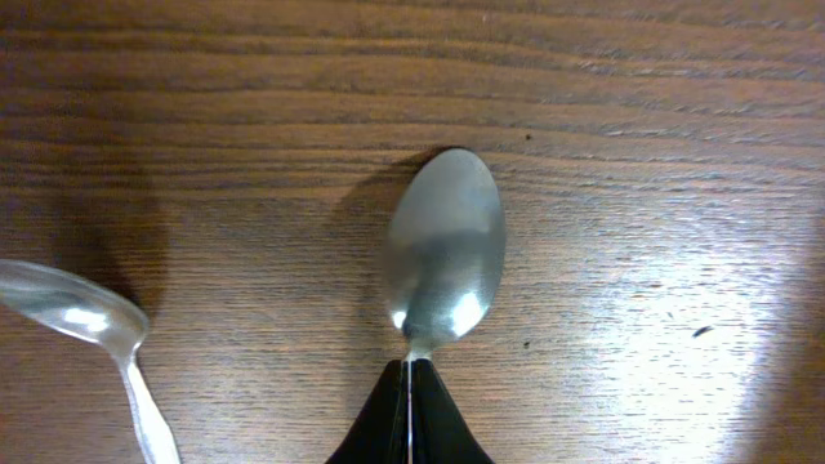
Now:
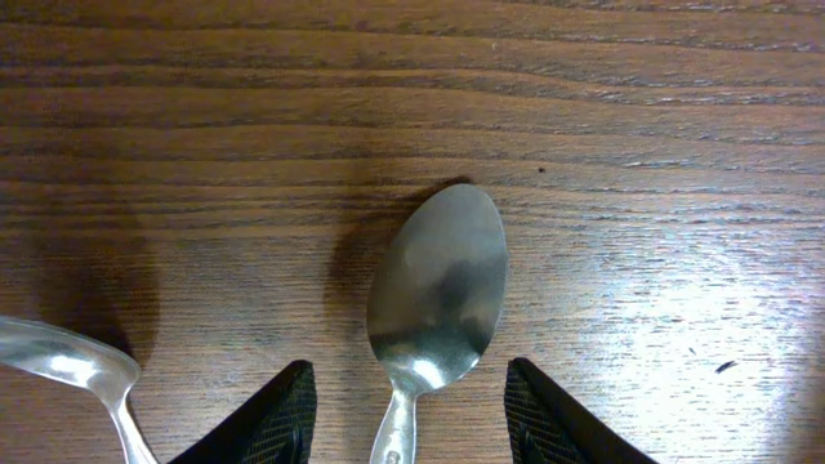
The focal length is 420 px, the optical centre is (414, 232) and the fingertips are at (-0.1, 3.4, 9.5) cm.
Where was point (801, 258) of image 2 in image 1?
[771, 226]
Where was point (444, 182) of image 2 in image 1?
[437, 147]
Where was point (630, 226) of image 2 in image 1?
[612, 193]
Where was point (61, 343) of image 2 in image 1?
[77, 295]
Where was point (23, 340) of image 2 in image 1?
[42, 290]
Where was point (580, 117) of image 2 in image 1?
[565, 88]
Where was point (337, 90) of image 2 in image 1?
[337, 58]
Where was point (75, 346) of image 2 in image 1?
[90, 298]
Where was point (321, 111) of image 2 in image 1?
[323, 78]
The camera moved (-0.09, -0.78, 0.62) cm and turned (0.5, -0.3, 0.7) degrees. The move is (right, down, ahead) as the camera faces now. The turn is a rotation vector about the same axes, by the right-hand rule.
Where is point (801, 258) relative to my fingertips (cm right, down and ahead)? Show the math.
Same point in image 1: (771, 226)
Lens distortion: small
Without the rotation = (771, 226) rotated by (-0.5, 0.3, -0.7) degrees = (775, 225)
Disparity in y = 225 - 258 = -33 px
Pixels from centre = 225 - 232 = -7 px
Depth = (focal length · move down - pixels from centre · move ahead) / disparity = (420 · (-0.78) - (-7) · 0.62) / (-33) = (-327.6 - (-4.34)) / (-33) = -323.26 / (-33) = 9.8 cm
Right of the camera ≈ 9.2 cm
Down from the camera ≈ 0.6 cm
Offset = (right, down, depth) - fingertips = (9.2, 0.6, 9.8) - (-0.1, 3.4, 9.5) = (9.3, -2.8, 0.3) cm
If I closed now, would that point be between the fingertips? no
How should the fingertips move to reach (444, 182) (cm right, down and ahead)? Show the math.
Same point in image 1: (437, 147)
Lens distortion: small
Without the rotation = (437, 147) rotated by (-0.5, 0.3, -0.7) degrees = (438, 150)
Disparity in y = 150 - 182 = -32 px
Pixels from centre = 150 - 232 = -82 px
Depth = (focal length · move down - pixels from centre · move ahead) / disparity = (420 · (-0.78) - (-82) · 0.62) / (-32) = (-327.6 - (-50.84)) / (-32) = -276.76 / (-32) = 8.6 cm
Right of the camera = (x - centre x) · depth / focal length = (444 - 414) · 8.6 / 420 = 0.6 cm
Down from the camera = (y - centre y) · depth / focal length = (182 - 232) · 8.6 / 420 = -1.0 cm
Offset = (right, down, depth) - fingertips = (0.6, -1.0, 8.6) - (-0.1, 3.4, 9.5) = (0.7, -4.4, -0.9) cm
If I closed now, would that point be between the fingertips? no
